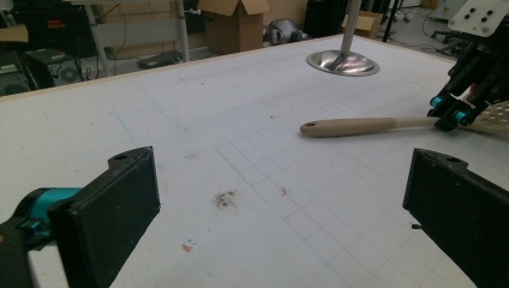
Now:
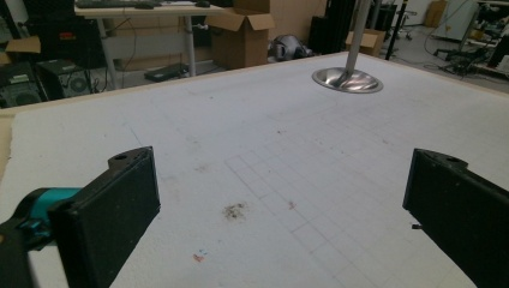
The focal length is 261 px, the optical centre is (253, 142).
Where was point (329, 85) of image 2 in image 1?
[324, 69]
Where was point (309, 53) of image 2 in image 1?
[305, 37]
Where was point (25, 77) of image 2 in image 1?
[13, 67]
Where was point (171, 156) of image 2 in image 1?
[159, 144]
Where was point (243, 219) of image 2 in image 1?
[233, 207]
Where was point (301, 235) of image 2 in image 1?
[294, 222]
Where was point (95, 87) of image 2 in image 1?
[87, 76]
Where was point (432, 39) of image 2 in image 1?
[430, 20]
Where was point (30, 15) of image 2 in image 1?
[15, 2]
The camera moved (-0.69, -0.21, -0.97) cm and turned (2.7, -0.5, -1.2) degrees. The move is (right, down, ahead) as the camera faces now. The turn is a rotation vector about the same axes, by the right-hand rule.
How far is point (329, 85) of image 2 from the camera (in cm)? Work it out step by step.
In image 1: (324, 69)
Lens distortion: small
Without the rotation = (324, 69) rotated by (-2.7, 0.5, 1.2) degrees = (327, 83)
Shift in x = 327 - 329 = -2 px, too small to triangulate
Depth ~ 52.0 cm
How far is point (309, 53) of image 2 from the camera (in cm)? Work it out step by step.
In image 1: (305, 37)
Lens distortion: small
Without the rotation = (305, 37) rotated by (-2.7, 0.5, 1.2) degrees = (308, 52)
Shift in x = 308 - 309 = -1 px, too small to triangulate
Depth ~ 250.2 cm
